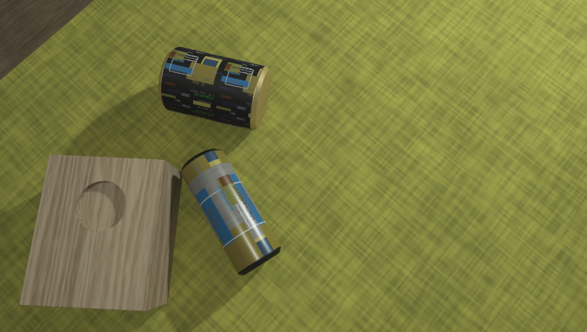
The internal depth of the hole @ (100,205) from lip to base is 0.7 cm.
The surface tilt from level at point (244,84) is 3°.
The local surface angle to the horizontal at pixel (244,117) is 60°.
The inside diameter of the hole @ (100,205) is 5.0 cm.
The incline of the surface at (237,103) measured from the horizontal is 37°.
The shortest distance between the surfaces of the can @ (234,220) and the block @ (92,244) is 0.7 cm.
